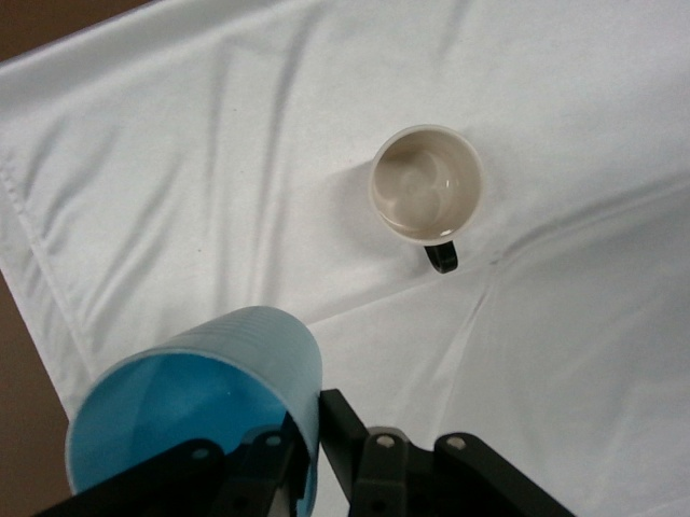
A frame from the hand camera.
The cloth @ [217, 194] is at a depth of 0.41 meters.
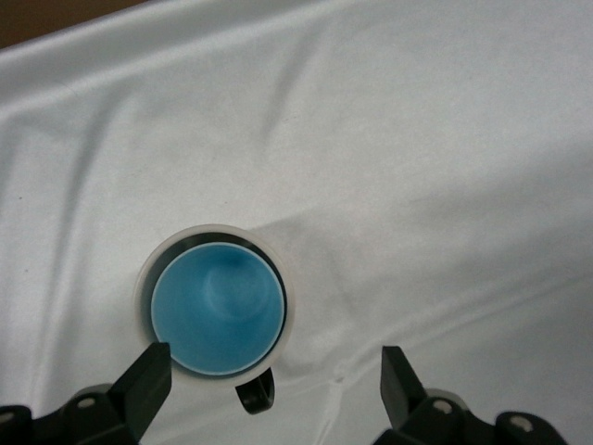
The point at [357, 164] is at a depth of 0.30 meters.
